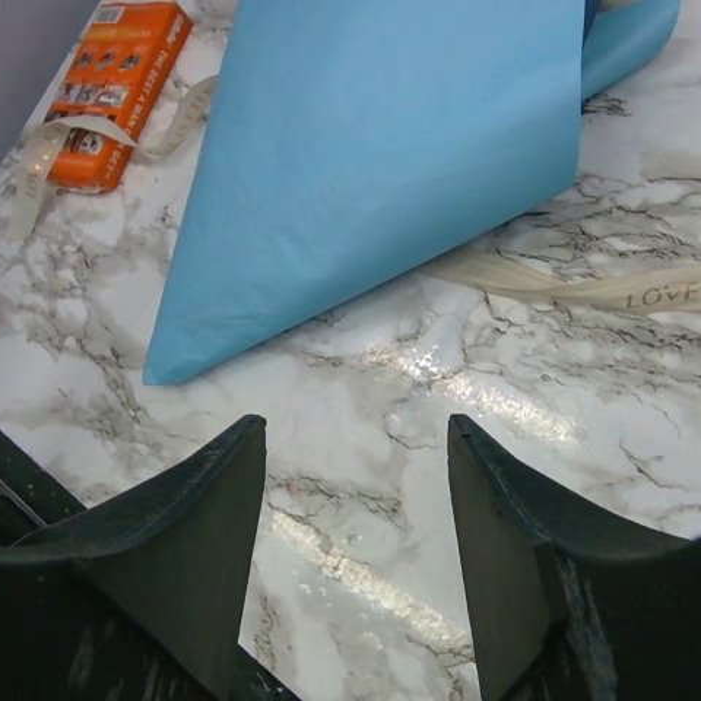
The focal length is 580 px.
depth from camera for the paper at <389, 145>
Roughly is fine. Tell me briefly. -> Approximately 0.30 m.
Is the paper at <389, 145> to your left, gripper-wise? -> no
